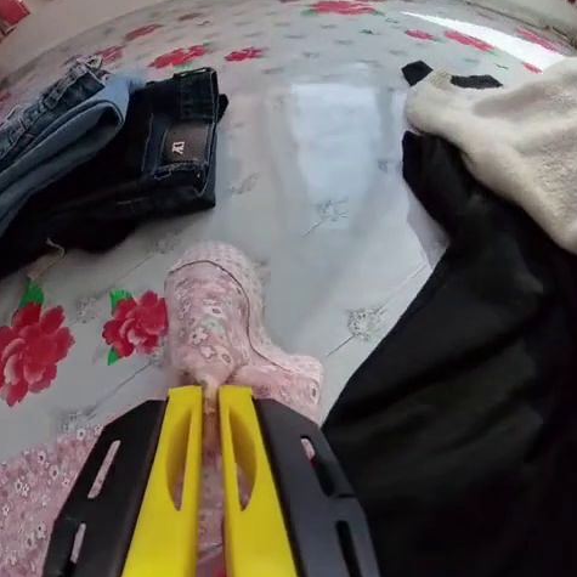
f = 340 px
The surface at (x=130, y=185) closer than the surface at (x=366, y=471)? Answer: No.
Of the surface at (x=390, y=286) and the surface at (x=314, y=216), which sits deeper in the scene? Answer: The farther one is the surface at (x=314, y=216).
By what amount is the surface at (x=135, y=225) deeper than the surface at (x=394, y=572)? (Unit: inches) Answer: The surface at (x=135, y=225) sits 9.0 in further back.
